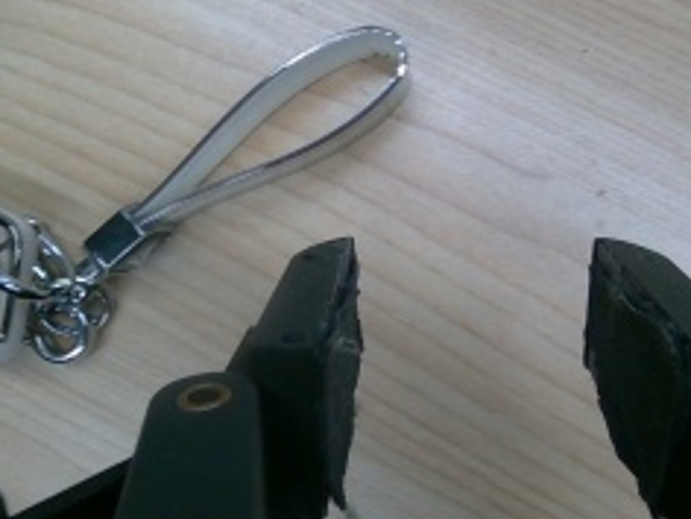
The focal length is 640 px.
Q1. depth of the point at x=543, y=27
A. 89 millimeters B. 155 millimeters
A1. B

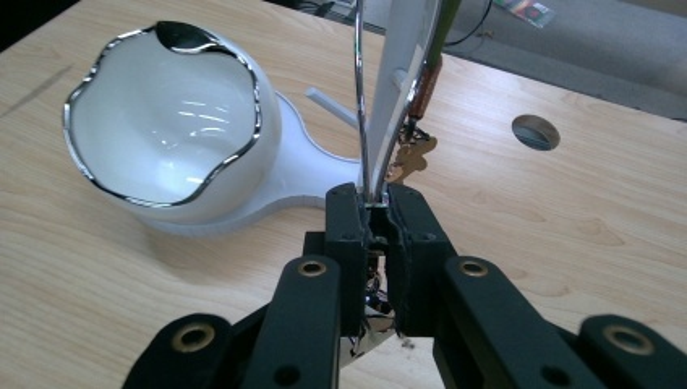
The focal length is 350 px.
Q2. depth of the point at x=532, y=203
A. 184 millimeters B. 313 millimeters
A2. B

